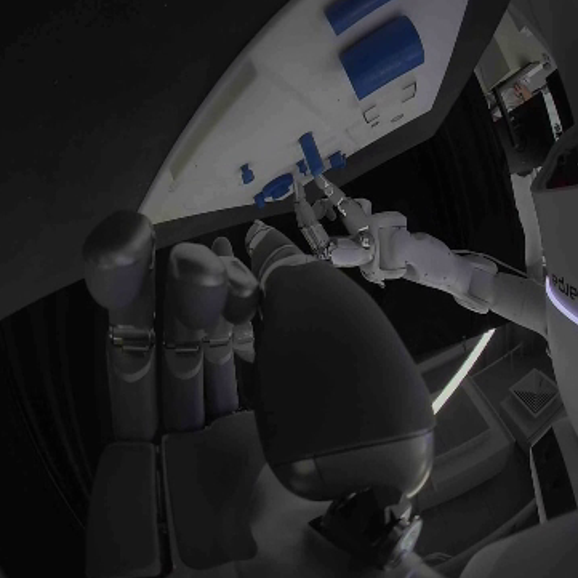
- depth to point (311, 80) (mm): 145
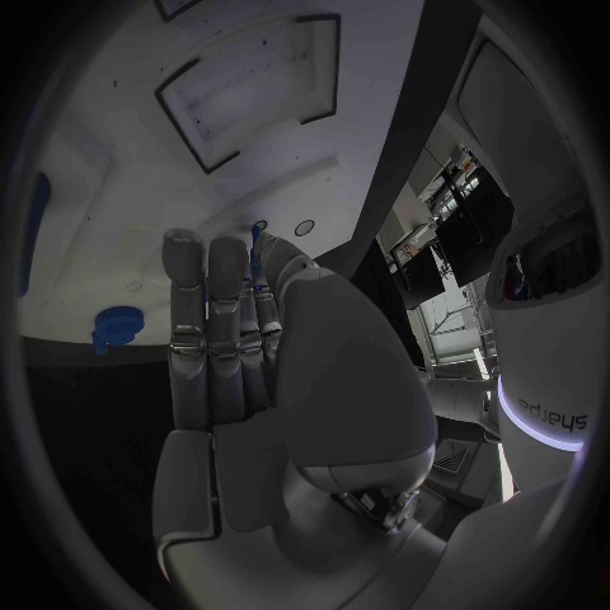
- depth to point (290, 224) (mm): 154
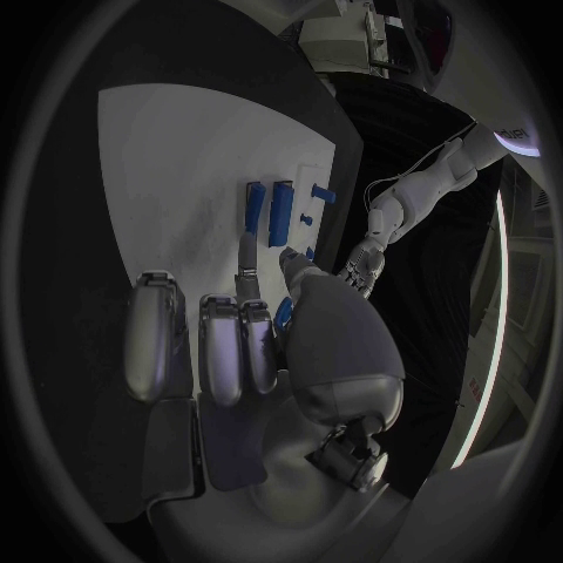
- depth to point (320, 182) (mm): 295
